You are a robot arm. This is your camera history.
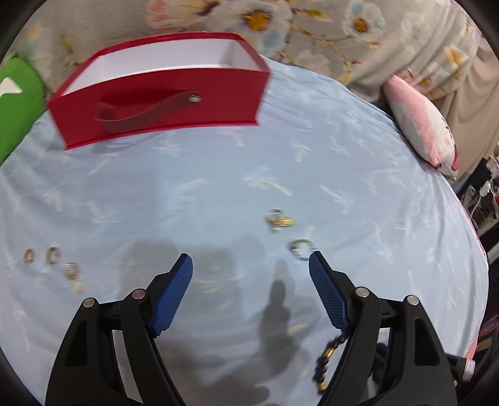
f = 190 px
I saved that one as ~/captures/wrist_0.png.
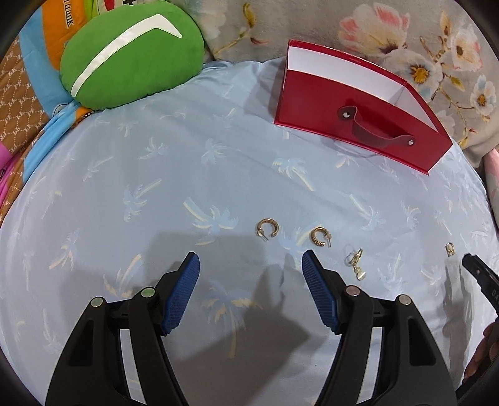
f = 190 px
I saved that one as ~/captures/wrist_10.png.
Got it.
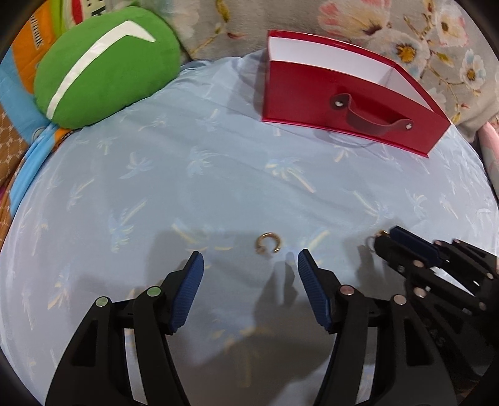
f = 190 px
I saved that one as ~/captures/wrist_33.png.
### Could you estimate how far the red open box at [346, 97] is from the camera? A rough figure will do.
0.19m, roughly.

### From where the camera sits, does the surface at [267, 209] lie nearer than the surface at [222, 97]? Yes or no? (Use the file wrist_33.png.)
Yes.

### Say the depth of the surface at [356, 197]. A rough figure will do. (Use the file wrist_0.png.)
It's 0.23m away.

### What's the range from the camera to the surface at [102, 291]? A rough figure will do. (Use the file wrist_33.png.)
0.11m from the camera.

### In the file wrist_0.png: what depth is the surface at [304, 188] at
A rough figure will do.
Looks like 0.22m.

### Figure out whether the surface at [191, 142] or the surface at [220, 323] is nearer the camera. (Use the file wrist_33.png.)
The surface at [220, 323] is nearer the lens.

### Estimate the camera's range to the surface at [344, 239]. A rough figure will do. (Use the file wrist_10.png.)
It's about 0.16m away.

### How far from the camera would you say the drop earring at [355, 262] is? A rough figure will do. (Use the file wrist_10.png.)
0.15m from the camera.

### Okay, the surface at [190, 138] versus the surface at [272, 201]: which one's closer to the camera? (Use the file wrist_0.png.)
The surface at [272, 201] is nearer the lens.

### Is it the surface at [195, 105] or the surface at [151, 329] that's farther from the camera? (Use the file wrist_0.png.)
It would be the surface at [195, 105].

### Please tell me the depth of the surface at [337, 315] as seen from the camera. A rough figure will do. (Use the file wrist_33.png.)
Estimated at 0.06m.

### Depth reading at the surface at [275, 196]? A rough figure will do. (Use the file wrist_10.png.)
It's 0.19m away.

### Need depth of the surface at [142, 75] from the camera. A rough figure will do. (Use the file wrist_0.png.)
Roughly 0.16m.

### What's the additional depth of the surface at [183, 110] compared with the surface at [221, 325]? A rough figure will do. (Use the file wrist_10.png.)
By about 0.17m.

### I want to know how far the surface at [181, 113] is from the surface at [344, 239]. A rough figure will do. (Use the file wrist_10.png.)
Roughly 0.29m in a straight line.

